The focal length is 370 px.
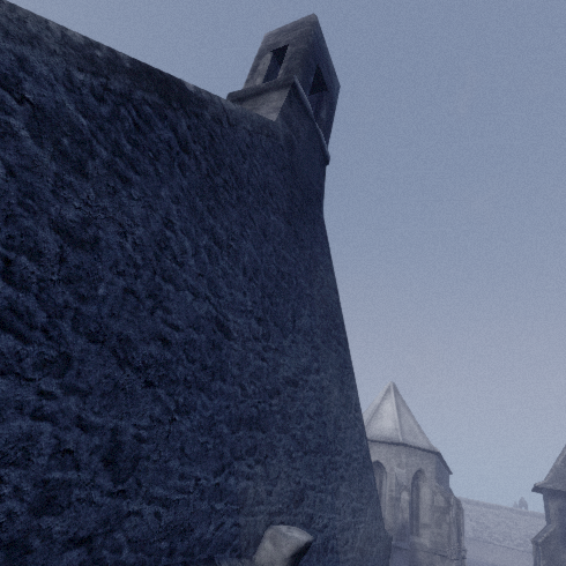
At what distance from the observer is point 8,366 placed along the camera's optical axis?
2.06 meters

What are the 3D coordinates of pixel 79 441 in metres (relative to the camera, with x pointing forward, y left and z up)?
(2.43, 1.35, -1.05)

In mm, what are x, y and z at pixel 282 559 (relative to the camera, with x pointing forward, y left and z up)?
(4295, 7, -3232)

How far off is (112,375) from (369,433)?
24.2m

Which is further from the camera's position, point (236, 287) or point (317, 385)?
point (317, 385)

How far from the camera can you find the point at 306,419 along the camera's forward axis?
18.5ft

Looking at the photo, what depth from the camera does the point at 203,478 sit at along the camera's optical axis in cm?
361

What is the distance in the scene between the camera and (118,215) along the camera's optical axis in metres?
2.78

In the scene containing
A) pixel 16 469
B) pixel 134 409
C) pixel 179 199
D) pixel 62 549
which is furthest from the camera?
pixel 179 199

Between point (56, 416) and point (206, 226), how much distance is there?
2125 millimetres

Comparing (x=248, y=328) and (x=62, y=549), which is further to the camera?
(x=248, y=328)

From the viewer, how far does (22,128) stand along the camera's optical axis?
217 centimetres

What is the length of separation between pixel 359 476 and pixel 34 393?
6717mm

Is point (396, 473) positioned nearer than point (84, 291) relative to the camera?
No

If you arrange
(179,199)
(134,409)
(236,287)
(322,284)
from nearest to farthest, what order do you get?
(134,409) < (179,199) < (236,287) < (322,284)

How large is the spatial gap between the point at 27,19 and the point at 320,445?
6.02m

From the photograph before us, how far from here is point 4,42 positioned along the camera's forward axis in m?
2.10

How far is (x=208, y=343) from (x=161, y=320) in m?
0.72

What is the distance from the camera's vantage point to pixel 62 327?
2356 millimetres

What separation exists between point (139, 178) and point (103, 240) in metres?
0.64

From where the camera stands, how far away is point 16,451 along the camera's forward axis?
2086 mm

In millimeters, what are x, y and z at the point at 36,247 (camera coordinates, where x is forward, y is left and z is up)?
(2222, 1482, 211)

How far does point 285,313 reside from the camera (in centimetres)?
538
